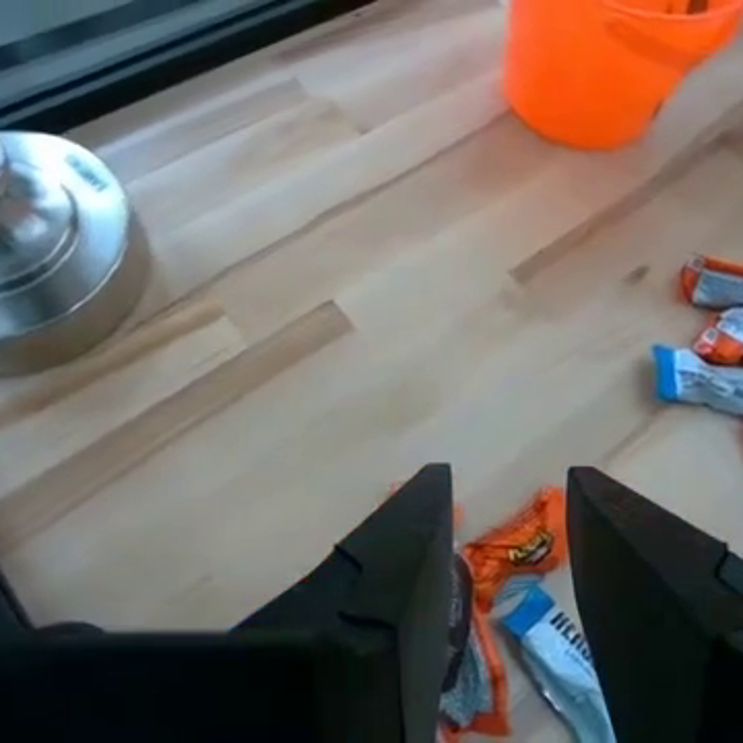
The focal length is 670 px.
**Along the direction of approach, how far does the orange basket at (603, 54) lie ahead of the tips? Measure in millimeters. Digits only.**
308

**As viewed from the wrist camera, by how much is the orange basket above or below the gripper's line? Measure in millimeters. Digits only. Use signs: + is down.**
-97

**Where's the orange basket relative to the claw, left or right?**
right

